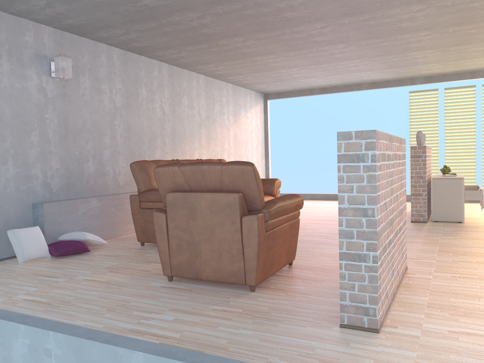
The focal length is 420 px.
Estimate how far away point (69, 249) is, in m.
4.292
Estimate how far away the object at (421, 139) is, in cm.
600.6
